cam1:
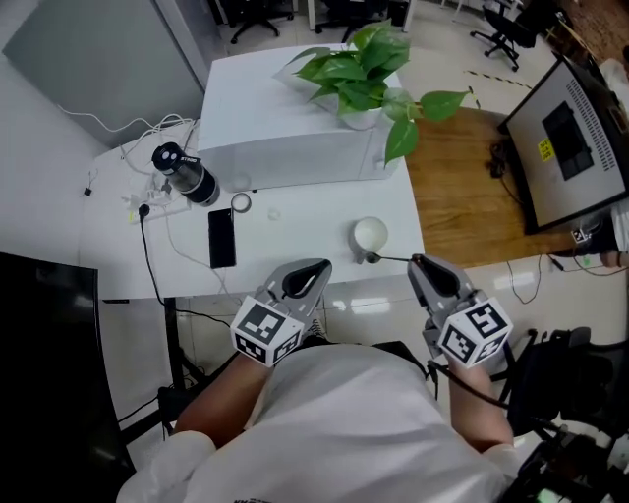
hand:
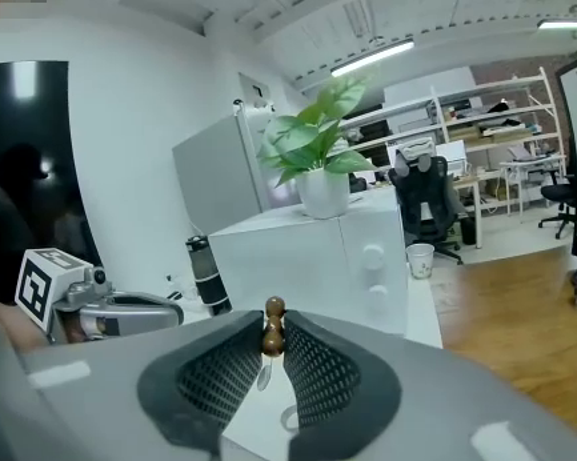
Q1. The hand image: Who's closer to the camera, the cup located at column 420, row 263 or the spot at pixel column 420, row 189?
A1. cup located at column 420, row 263

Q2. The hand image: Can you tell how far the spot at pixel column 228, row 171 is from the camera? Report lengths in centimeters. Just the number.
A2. 93

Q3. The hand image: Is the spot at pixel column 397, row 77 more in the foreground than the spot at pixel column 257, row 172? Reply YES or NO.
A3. NO

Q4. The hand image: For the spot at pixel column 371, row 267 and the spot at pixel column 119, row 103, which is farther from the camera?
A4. spot at pixel column 119, row 103

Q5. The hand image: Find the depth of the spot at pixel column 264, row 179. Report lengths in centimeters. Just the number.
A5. 91

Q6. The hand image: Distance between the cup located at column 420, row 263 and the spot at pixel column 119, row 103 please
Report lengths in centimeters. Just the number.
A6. 150

